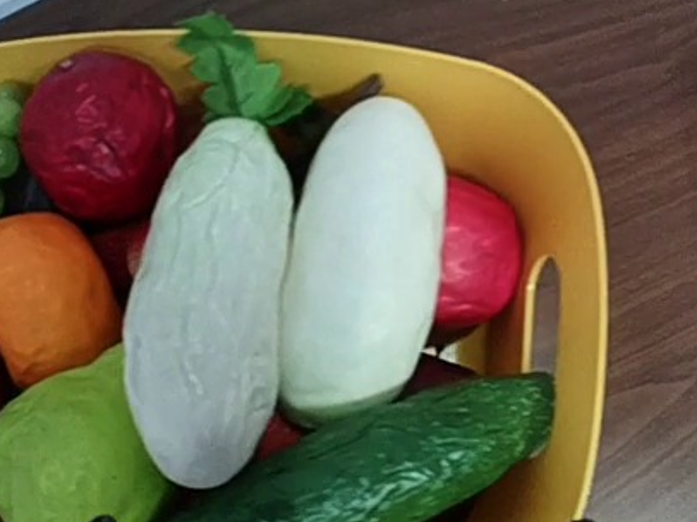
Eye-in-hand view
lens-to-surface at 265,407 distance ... 177 millimetres
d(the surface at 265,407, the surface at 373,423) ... 35 millimetres
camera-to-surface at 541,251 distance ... 235 millimetres
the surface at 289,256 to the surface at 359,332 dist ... 37 millimetres
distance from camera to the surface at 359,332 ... 192 millimetres
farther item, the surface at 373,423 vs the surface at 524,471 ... the surface at 524,471
